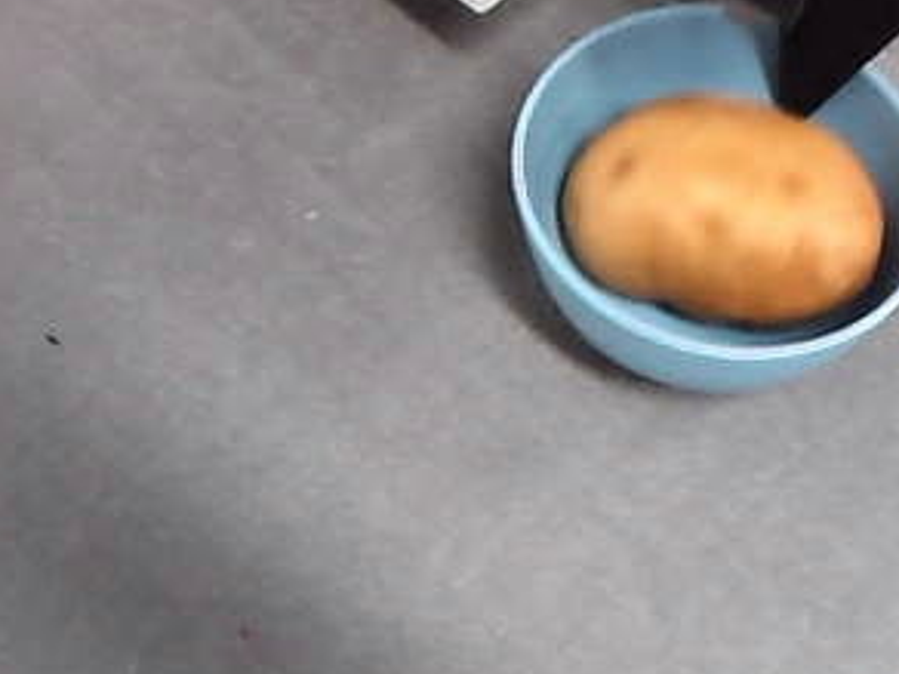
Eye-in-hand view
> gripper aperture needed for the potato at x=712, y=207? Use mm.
64 millimeters
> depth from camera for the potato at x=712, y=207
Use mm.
393 millimeters
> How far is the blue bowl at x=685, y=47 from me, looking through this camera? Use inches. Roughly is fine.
16 inches
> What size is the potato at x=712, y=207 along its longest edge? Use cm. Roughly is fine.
9 centimeters
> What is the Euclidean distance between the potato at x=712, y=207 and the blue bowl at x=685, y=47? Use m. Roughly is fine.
0.06 meters
